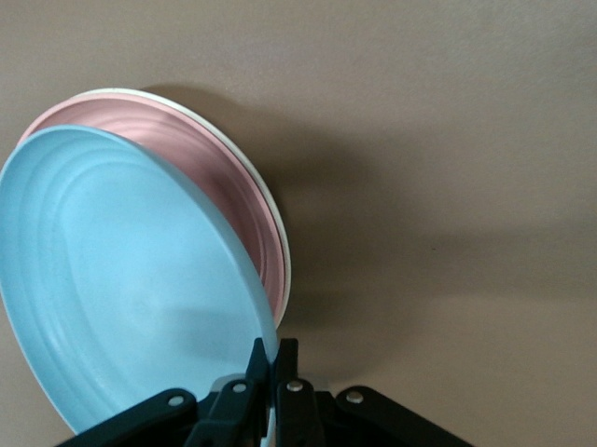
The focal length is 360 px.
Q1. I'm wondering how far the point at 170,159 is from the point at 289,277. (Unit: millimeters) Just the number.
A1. 97

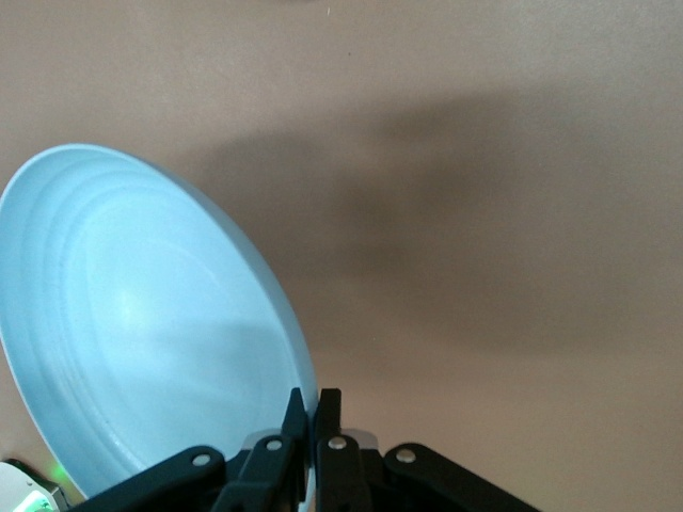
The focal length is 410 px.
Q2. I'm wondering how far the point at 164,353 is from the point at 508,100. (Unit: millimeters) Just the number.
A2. 257

